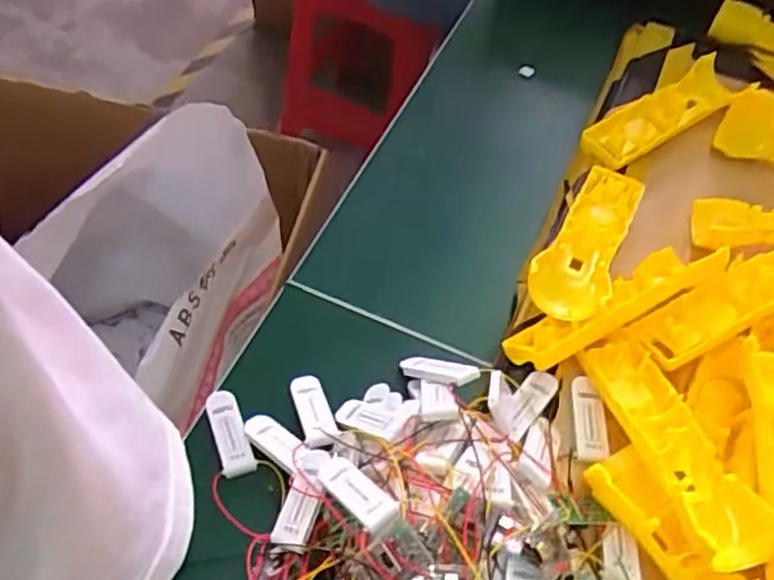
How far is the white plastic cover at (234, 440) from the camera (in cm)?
44.7
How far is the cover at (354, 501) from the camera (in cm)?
37.2
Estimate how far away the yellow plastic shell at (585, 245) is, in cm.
48.5
